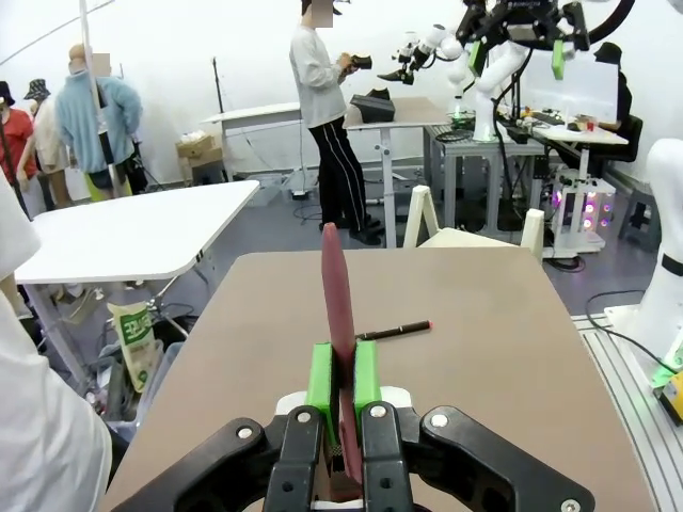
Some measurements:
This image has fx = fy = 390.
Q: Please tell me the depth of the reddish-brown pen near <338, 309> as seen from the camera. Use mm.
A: 135 mm
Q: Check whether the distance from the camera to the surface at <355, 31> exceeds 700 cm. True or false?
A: false
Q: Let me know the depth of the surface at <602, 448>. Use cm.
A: 33.0 cm
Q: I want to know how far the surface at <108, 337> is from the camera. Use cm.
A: 201.0 cm
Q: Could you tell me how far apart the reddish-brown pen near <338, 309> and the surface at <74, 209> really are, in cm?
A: 164.5 cm
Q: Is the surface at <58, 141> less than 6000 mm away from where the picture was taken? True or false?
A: true
